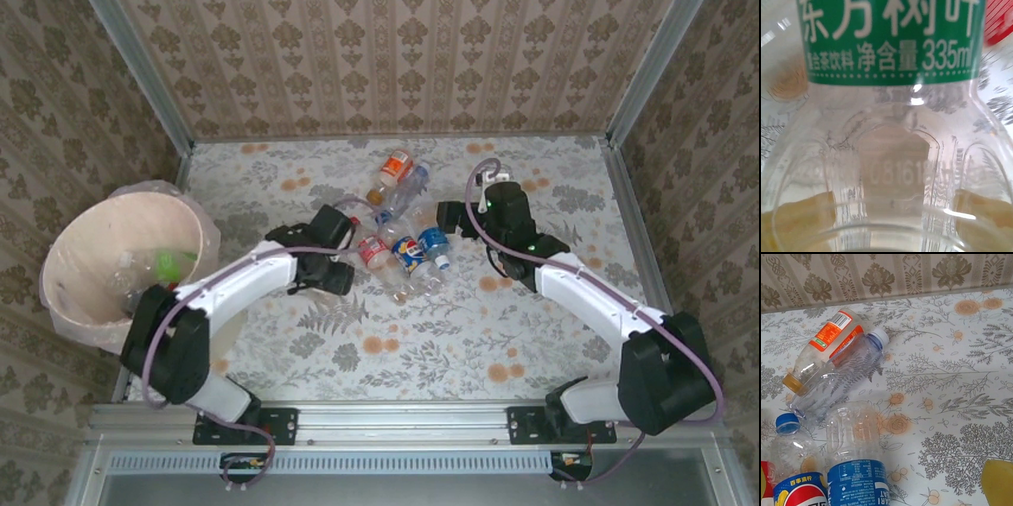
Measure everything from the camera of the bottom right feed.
Q: Compared with the jaws, is the blue-labelled bottle at (856, 478) on the left or the right? Use a full sentence.
A: To line up with the blue-labelled bottle at (856, 478), the gripper must shift left.
Q: In the wrist camera image, what side-to-side and up-down translation aligns the tool tip with the Pepsi bottle at (798, 498) (centimeters)? Use a full sentence.
A: Lining up the fingers on the Pepsi bottle at (798, 498) means moving them 7.3 cm left and 12.1 cm down.
Q: How deep is the blue-labelled bottle at (856, 478) relative to the fingertips, in the gripper's pointing direction (centimeters)? Use a full sentence.
A: Moving straight along its axis, the tool tip reaches the level of the blue-labelled bottle at (856, 478) after 8.6 cm.
Q: How should the TCP move vertically in its camera image, up or down, to point straight at the blue-labelled bottle at (856, 478)? Use a full sentence.
A: In the wrist camera frame, the gripper points at the blue-labelled bottle at (856, 478) by going down.
Q: Please find the distance between the orange-labelled bottle at (826, 341) and the gripper's fingertips. In centimeters, please. Use a full sentence.
A: Measured from the fingertips, the orange-labelled bottle at (826, 341) is 27.4 cm away.
Q: How far off is the white-capped bottle at (843, 372) from whoever took this picture (centimeters)? Use a full sentence.
A: The range from the camera to the white-capped bottle at (843, 372) is 34.9 cm.
Q: How far left/right must the TCP travel to sit in line with the white-capped bottle at (843, 372) (centimeters)? Use a full sentence.
A: Lining my fingers up with the white-capped bottle at (843, 372) takes a sideways move of 4.1 cm left.
Q: how far in front of the tool tip is the Pepsi bottle at (798, 498), along the approach
In centimeters, please. Use a full sentence.
A: For the fingertips to be even with the Pepsi bottle at (798, 498), the arm must advance 8.3 cm.
